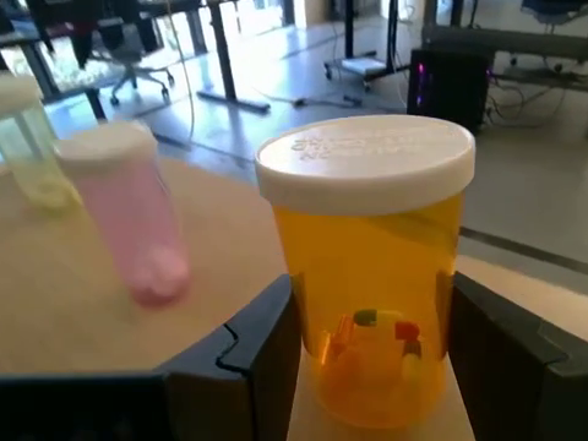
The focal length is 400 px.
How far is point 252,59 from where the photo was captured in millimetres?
4000

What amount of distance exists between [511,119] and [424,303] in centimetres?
292.7

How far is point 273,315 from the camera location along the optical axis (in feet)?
0.263

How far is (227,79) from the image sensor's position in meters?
3.078

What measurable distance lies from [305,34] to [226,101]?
2.066 metres

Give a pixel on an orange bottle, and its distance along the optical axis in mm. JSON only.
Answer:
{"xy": [365, 263], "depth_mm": 78}

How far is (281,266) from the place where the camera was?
0.535ft

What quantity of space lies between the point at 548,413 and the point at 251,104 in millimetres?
3109

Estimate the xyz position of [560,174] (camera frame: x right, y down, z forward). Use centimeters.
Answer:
(141.3, -24.4, 197.2)

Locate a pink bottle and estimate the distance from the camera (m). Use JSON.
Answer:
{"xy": [132, 221], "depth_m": 0.130}

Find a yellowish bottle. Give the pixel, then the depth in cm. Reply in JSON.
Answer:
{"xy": [25, 141], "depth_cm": 18.8}

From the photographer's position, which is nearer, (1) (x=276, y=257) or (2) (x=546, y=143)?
(1) (x=276, y=257)

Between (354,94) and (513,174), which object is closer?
(513,174)

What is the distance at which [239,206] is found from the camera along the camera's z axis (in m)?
0.202

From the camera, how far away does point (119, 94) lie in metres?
3.414

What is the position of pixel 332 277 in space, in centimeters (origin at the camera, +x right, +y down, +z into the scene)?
(0.8, 1.2, 8.2)

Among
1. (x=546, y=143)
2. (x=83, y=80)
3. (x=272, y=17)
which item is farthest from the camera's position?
(x=272, y=17)

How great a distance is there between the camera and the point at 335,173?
6.9 centimetres

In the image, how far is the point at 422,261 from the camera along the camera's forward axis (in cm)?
7.8

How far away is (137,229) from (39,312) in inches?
2.29
